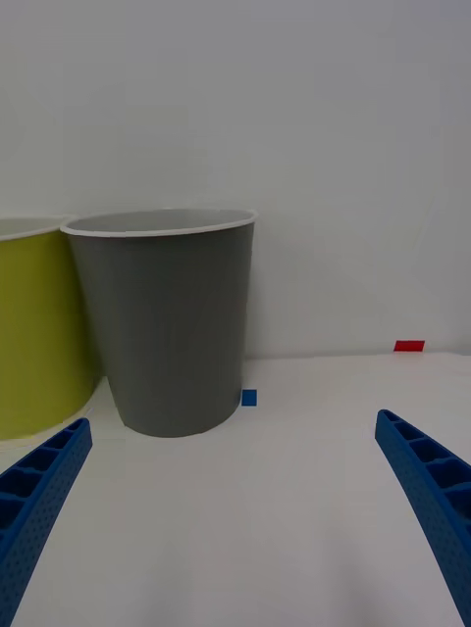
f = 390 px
**Question:** Work out how far the gray bin at <177, 322> is from the camera's viewpoint.
**Answer:** The z-distance from the camera to the gray bin at <177, 322> is 36.9 cm.

**Question:** distance from camera to the spot at <170, 306>?
**Answer:** From the viewpoint of this photo, the spot at <170, 306> is 35.9 cm away.

**Question:** Between the spot at <343, 401> and the spot at <296, 362>, what's closest to the camera?
**Answer:** In the depth comparison of the spot at <343, 401> and the spot at <296, 362>, the closer one is the spot at <343, 401>.

**Question:** Tell me how much more distant the spot at <27, 448> is than the spot at <148, 604>.
**Answer:** Along the optical axis, the spot at <27, 448> lies beyond the spot at <148, 604> by 16.0 cm.

**Question:** What's the z-distance of the spot at <128, 445> from the camera?
**Answer:** Relative to the camera, the spot at <128, 445> sits at a depth of 41.9 cm.

**Question:** What depth would a depth sensor at the camera report for the spot at <104, 37>?
**Answer:** The estimated depth of the spot at <104, 37> from the camera is 43.9 cm.

